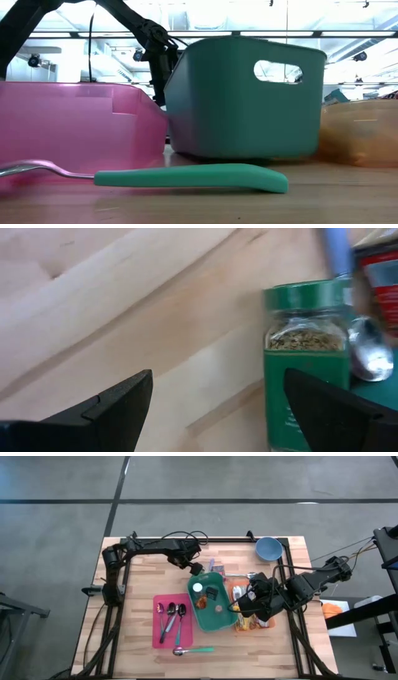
[request] Which way is the green-capped spice jar located at column 305, row 346 from the gripper, left or right? Tell me briefly.
[reply] Right, no doubt.
[request] Which way is the spoon located at column 367, row 355 from the gripper, left or right? Tell me briefly.
[reply] Right, no doubt.
[request] After going 4 cm forward, am I still short of the spoon located at column 367, row 355?
[reply] no
[request] Compute the up-down displacement of the green-capped spice jar located at column 305, row 346 from the gripper's pointing axis in the tool frame. I need it in cm. Tell me briefly.
[reply] A correction of 2.1 cm up.
[request] Please report the distance between the lens and the green-capped spice jar located at column 305, row 346. I need it in cm. Tell me briefly.
[reply] Around 9.4 cm.
[request] Vertical misalignment, gripper frame, to the spoon located at column 367, row 355: how much and which way? I need it in cm. Tell me briefly.
[reply] Roughly 0.6 cm up.
